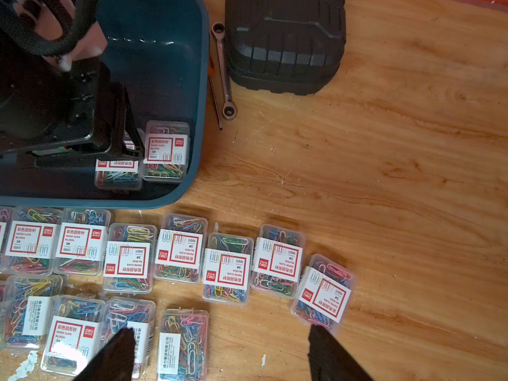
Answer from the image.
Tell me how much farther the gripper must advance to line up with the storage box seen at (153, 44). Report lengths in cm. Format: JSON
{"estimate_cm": 33.4}
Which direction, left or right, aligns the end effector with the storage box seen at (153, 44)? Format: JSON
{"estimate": "left"}
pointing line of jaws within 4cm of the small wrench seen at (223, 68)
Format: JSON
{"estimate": false}
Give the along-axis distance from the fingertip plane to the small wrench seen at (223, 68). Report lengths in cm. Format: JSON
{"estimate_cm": 31.5}
